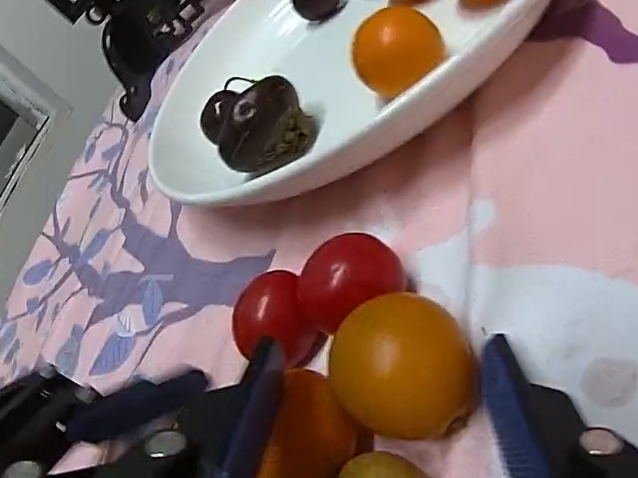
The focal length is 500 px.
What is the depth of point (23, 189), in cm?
107.2
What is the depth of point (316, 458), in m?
0.12
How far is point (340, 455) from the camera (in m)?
0.12
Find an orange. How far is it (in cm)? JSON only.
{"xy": [401, 367], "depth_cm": 10.8}
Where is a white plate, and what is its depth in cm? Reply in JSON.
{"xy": [261, 37], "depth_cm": 31.8}
